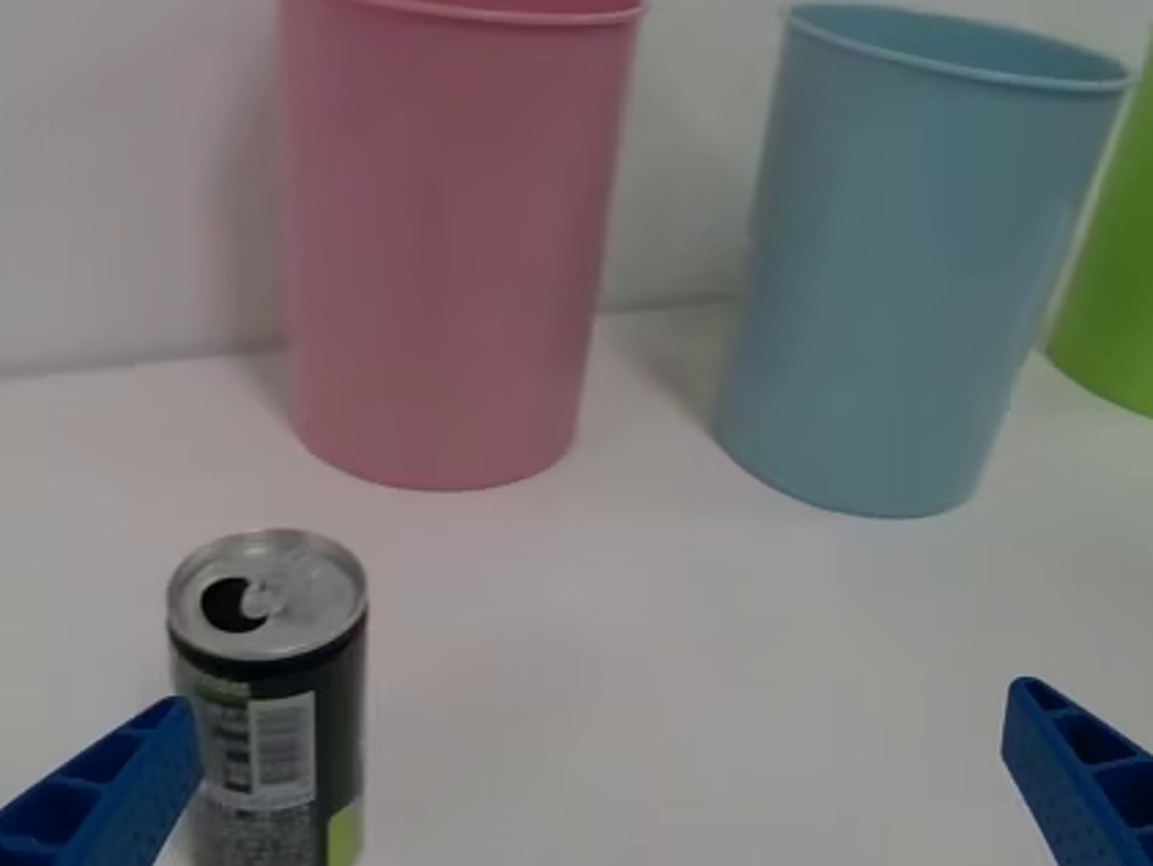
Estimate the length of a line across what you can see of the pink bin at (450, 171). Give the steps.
Actual size ~ 14.5 cm
Edges: (287, 208), (604, 231)
Size in the image = sqrt((604 - 287)**2 + (231 - 208)**2) = 318 px
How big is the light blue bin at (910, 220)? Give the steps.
Actual size ~ 26.6 cm
Edges: (867, 512), (965, 21)
Size in the image = sqrt((965 - 867)**2 + (512 - 21)**2) = 501 px
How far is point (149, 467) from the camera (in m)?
0.519
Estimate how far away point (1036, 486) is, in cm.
60.1
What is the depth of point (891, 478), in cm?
54.1
